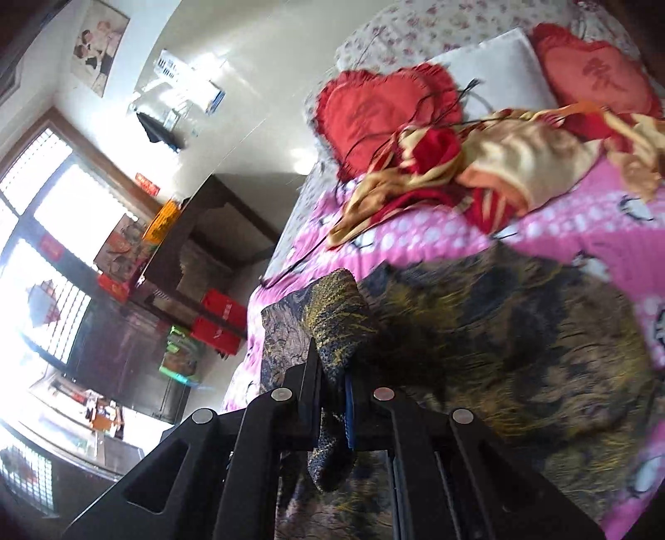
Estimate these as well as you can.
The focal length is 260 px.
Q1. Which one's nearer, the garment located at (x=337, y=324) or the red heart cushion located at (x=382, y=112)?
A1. the garment

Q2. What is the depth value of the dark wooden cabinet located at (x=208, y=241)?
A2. around 209 cm

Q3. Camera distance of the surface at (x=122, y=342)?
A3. around 150 cm

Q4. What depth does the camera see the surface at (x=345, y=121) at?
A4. around 61 cm

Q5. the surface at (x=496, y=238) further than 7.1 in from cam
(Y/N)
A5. Y

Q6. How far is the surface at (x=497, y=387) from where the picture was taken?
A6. around 17 cm

